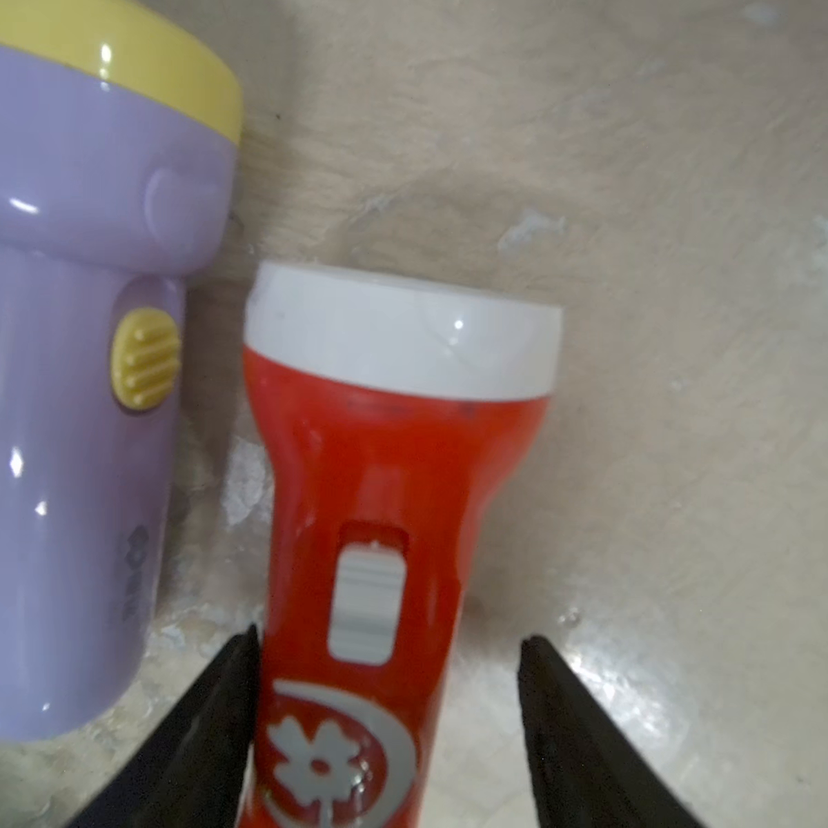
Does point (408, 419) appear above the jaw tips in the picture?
Yes.
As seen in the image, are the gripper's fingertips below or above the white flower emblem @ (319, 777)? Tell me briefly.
The gripper's fingertips appear above the white flower emblem @ (319, 777) in the image.
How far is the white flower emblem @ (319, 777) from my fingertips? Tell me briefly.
3.2 centimeters.
